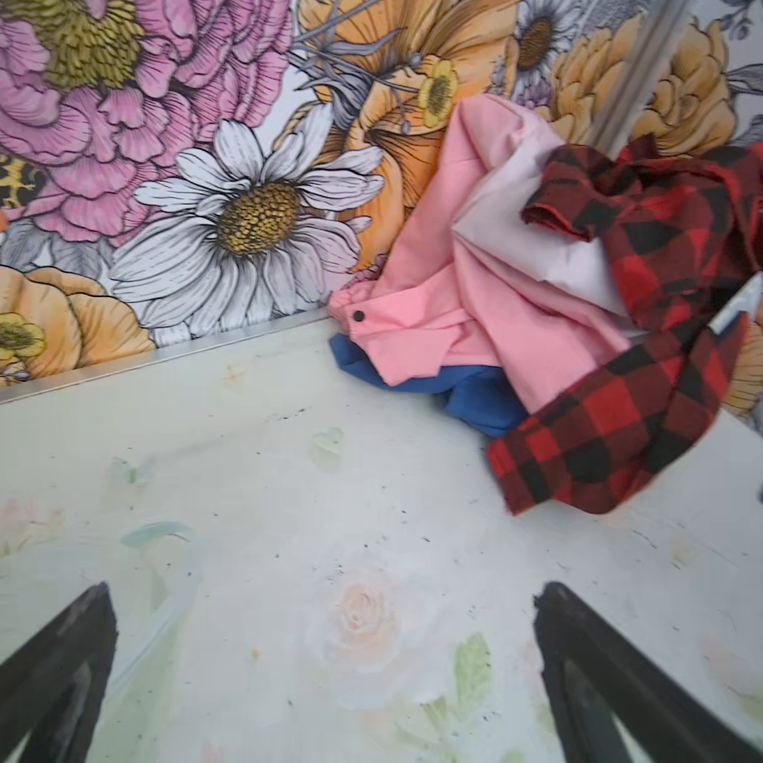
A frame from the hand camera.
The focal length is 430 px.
Best lateral move for the gripper to clear the blue cloth at column 477, row 393: left.
the location of the pink garment at column 451, row 308 relative to the blue cloth at column 477, row 393, in camera left/right, up/down, forward/back: 2.3cm left, 9.0cm up and 1.8cm forward
